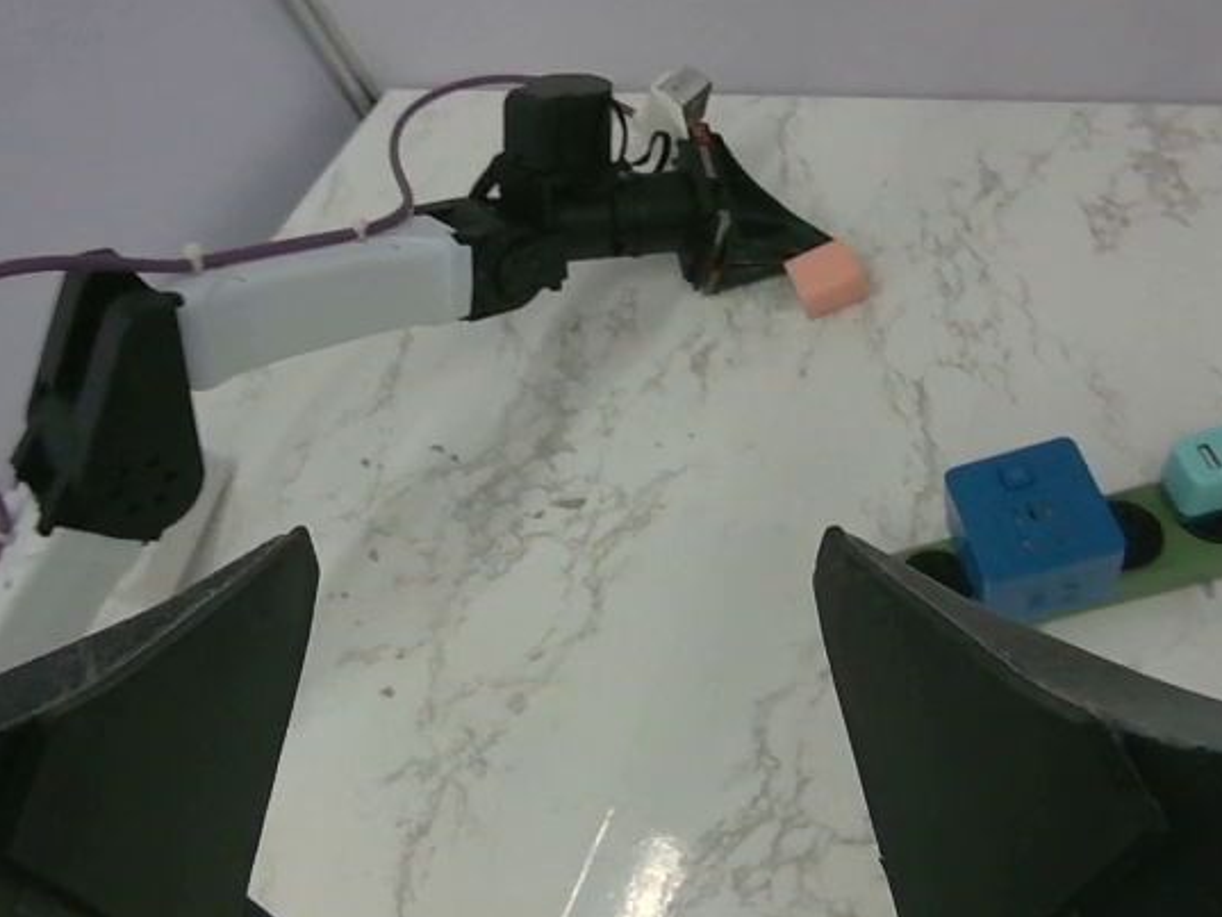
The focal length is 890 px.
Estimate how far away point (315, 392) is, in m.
0.753
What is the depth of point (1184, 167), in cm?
56.4
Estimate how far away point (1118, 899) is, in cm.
6.7
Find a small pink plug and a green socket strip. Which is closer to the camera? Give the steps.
Small pink plug: at (829, 278), depth ≈ 59.2 cm
Green socket strip: at (1186, 563), depth ≈ 41.5 cm
Comparison: 41.5 < 59.2
Answer: green socket strip
